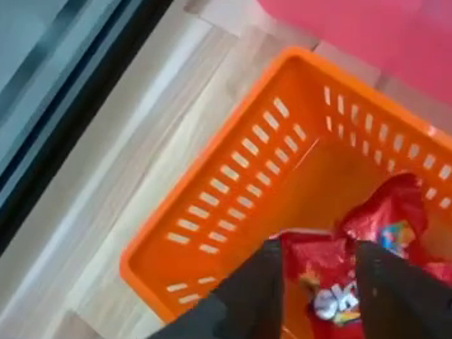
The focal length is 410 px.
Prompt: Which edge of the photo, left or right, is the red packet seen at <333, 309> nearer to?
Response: right

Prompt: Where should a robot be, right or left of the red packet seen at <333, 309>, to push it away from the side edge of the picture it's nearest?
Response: right

